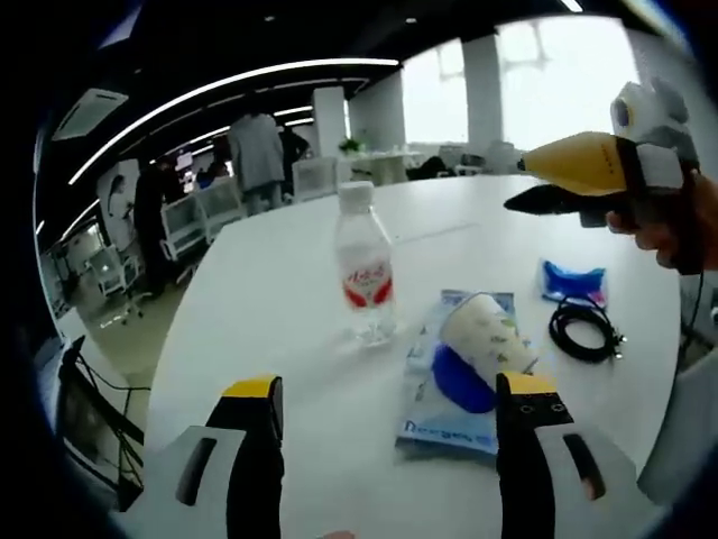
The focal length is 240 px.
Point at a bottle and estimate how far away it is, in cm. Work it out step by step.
Pixel: (362, 244)
Endpoints: (337, 264), (391, 261)
Span in pixels = √((391 − 337)² + (264 − 261)²) = 54 px
Real span ≈ 4.9 cm
Depth = focal length × real span ÷ span in pixels = 240 × 4.9 ÷ 54 = 21.8 cm
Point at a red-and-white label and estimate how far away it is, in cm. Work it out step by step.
Pixel: (367, 286)
Endpoints: (345, 292), (392, 280)
Span in pixels = √((392 − 345)² + (292 − 280)²) = 49 px
Real span ≈ 4.6 cm
Depth = focal length × real span ÷ span in pixels = 240 × 4.6 ÷ 49 = 22.5 cm
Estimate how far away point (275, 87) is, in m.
3.269
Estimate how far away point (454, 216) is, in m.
0.626
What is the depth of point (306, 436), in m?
0.175
